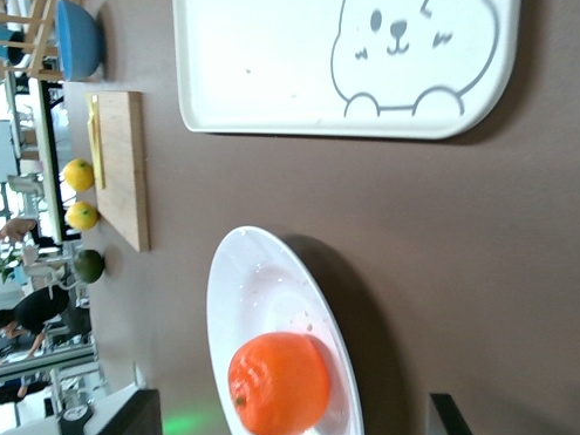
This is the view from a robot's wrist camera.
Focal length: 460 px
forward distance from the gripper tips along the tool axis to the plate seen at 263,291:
0.22 m.
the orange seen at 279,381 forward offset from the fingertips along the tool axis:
0.13 m.
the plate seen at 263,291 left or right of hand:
Left.
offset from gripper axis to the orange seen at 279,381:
Left: 0.02 m and down: 0.05 m.
